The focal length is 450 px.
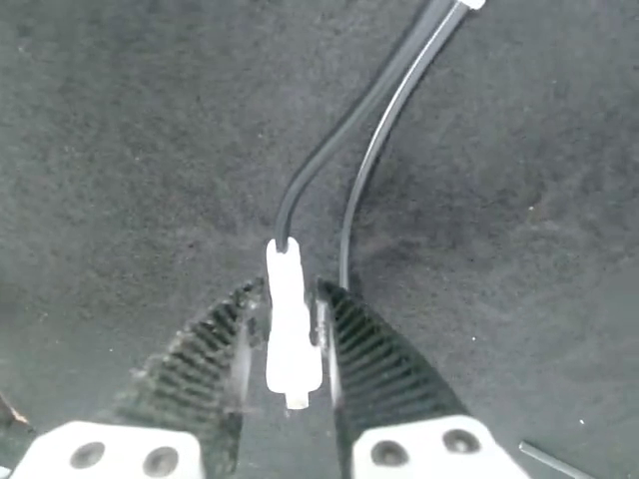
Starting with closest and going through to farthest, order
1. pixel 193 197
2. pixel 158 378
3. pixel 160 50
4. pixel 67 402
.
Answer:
pixel 158 378 < pixel 160 50 < pixel 193 197 < pixel 67 402

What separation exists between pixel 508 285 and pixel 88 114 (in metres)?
0.155

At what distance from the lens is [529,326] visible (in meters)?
0.178

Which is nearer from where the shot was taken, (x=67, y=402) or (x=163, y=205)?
(x=163, y=205)

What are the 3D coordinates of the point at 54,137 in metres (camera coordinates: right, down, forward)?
(-0.082, -0.030, 0.144)

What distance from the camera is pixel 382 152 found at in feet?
0.470

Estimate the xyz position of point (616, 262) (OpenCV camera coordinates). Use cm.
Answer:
(10.7, 1.1, 16.2)

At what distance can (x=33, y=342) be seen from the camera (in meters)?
0.193

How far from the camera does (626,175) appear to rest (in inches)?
5.69

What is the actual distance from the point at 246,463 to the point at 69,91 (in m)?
0.188

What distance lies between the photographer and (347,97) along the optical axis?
13.5cm

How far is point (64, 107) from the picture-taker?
0.139m

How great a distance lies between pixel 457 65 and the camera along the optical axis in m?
0.129

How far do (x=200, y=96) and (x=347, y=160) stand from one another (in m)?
0.049

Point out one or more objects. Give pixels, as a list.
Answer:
- small white plug [291, 319]

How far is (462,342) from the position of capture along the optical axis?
18.4 centimetres

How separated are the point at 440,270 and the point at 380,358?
0.077 meters

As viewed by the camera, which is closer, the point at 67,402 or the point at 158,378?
the point at 158,378
